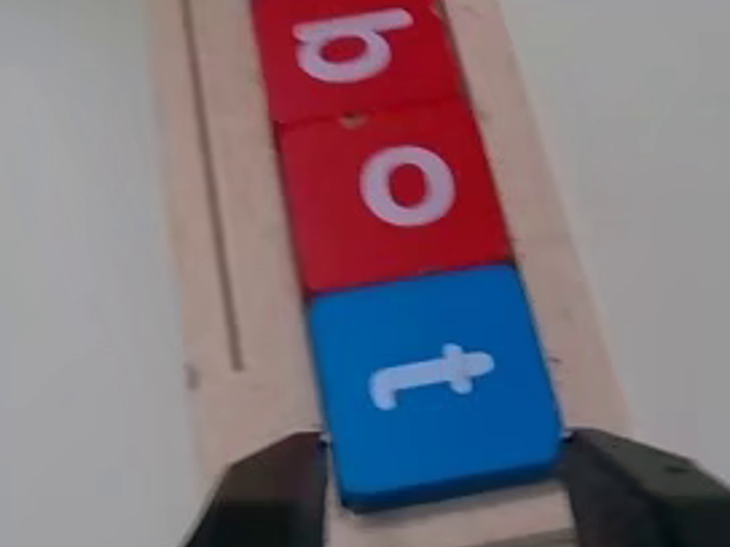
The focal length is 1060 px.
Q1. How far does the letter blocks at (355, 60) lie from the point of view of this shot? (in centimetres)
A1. ~17.6 cm.

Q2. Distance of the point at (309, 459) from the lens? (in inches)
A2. ~3.5 in.

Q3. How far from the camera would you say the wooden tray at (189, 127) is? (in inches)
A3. ~7.0 in.

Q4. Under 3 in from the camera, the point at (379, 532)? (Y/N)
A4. N.

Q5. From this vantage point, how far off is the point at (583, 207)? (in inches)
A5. ~6.8 in.

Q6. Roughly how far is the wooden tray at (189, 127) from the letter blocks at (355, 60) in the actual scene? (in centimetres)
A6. ~3.0 cm.

